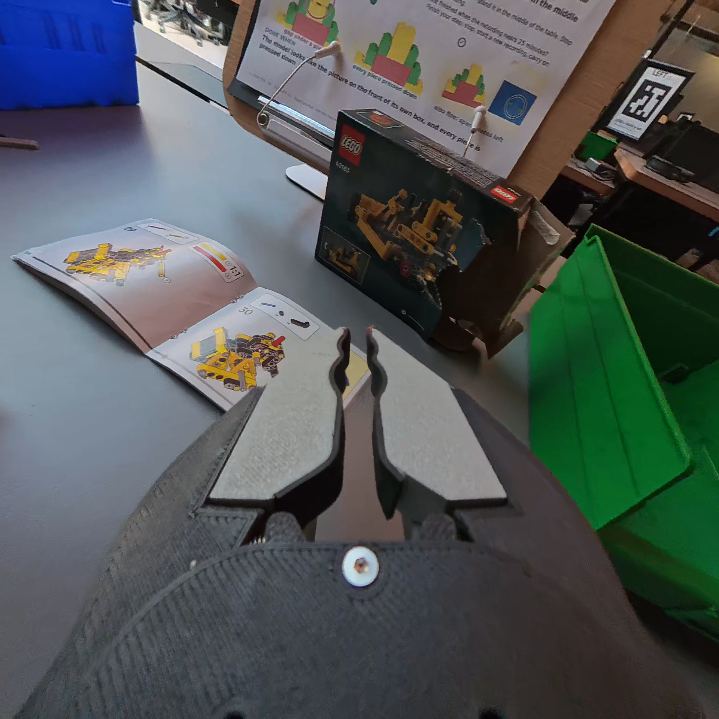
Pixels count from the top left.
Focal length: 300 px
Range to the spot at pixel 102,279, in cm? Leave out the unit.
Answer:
18.7
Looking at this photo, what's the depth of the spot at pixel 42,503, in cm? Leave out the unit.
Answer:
13.0
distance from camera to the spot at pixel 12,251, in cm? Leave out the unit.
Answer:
20.3
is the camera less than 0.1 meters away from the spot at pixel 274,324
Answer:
No.
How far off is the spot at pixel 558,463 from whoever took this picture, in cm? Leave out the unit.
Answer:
18.6
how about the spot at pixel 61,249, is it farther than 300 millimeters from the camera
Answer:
No.
